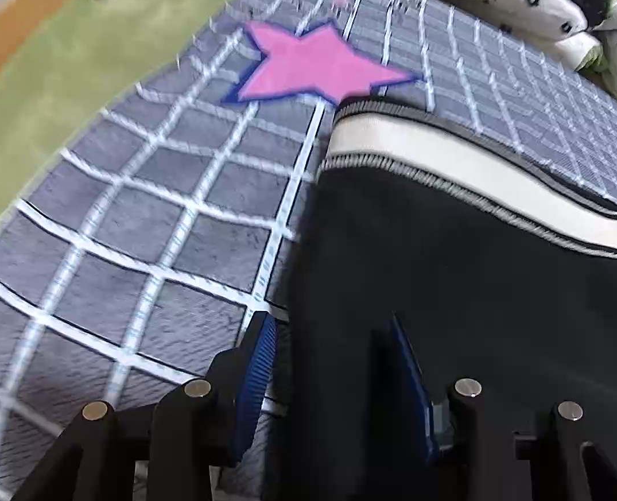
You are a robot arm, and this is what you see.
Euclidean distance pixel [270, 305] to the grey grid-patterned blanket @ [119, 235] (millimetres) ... 74
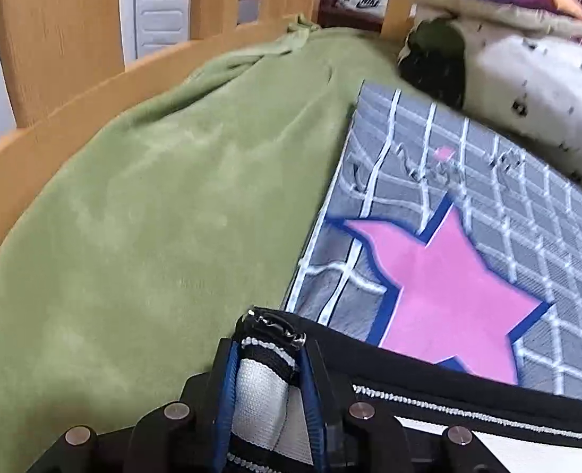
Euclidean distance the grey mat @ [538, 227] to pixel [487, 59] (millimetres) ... 274
